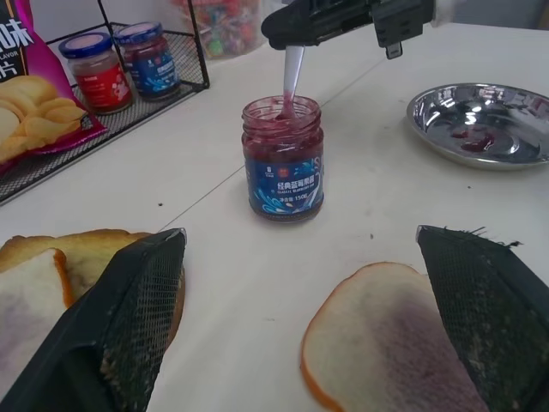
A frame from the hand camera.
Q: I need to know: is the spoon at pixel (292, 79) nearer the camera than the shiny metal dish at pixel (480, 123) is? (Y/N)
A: Y
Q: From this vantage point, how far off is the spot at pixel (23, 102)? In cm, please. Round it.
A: Approximately 30 cm
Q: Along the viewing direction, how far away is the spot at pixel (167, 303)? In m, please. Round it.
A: Approximately 0.09 m
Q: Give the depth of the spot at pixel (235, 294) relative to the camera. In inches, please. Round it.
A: Approximately 9 in
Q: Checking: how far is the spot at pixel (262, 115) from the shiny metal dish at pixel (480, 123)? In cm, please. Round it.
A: Approximately 23 cm
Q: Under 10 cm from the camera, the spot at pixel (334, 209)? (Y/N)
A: N
